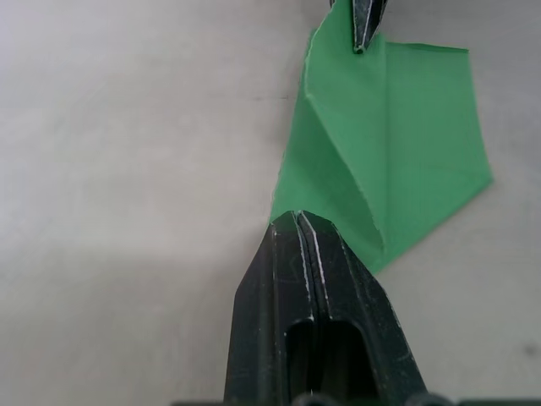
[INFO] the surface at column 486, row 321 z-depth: 4 in.
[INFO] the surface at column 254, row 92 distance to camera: 6 in.
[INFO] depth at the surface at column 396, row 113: 5 in.
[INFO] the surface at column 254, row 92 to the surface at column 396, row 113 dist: 2 in.
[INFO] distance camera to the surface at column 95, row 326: 4 in.
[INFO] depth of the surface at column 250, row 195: 4 in.
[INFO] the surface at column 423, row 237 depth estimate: 4 in.
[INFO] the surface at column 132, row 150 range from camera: 5 in.
